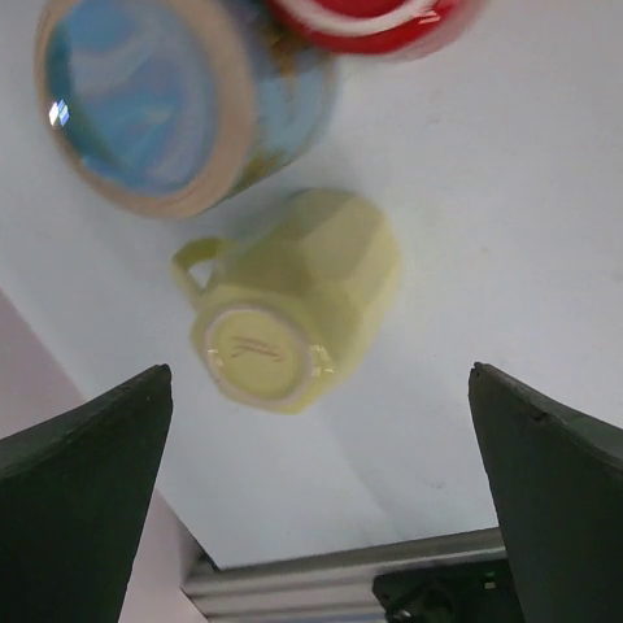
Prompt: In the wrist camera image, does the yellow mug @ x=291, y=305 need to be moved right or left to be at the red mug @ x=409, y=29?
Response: right

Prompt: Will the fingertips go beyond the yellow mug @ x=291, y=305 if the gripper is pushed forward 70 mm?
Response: yes

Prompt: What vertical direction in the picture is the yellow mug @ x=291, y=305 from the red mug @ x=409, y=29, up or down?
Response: down

